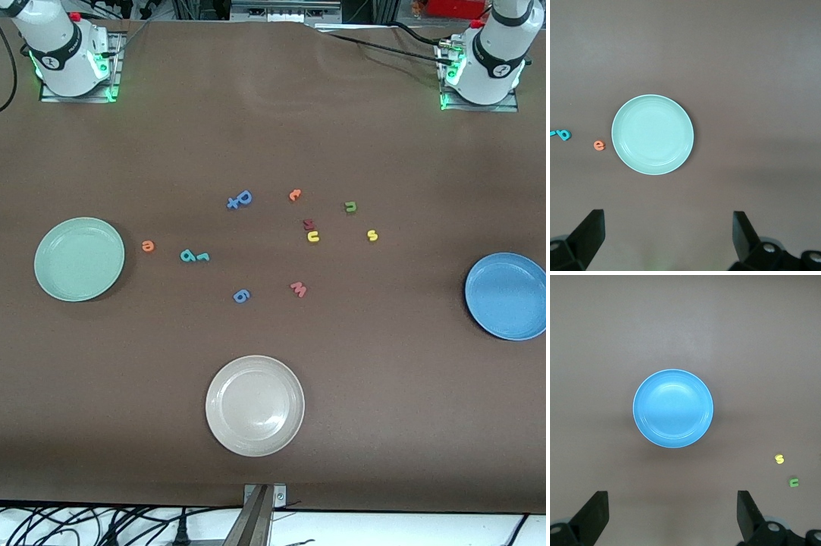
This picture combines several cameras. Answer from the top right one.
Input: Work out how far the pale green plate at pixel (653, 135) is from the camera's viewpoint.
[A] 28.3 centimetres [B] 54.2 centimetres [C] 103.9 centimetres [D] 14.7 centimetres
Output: [B] 54.2 centimetres
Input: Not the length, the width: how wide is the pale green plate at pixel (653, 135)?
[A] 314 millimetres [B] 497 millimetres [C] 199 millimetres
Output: [C] 199 millimetres
